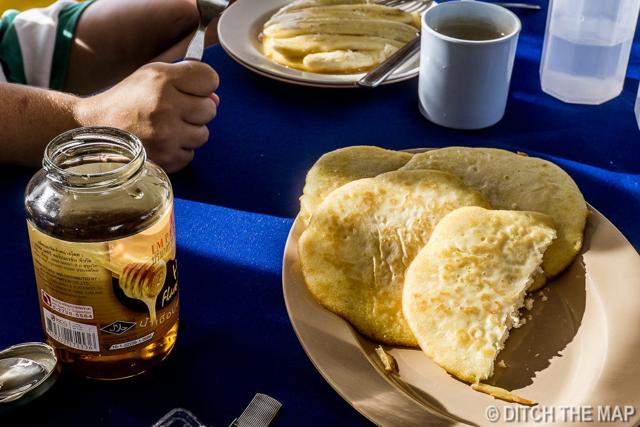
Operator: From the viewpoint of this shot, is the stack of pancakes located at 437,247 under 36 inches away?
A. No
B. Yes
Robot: B. Yes
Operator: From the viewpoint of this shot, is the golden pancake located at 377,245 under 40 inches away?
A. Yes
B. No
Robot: A. Yes
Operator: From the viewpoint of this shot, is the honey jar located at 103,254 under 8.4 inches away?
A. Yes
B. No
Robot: B. No
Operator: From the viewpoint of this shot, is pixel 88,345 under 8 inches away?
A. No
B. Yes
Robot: A. No
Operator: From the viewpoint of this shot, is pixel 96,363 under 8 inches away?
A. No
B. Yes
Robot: A. No
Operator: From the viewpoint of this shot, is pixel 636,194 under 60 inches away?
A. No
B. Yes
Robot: B. Yes
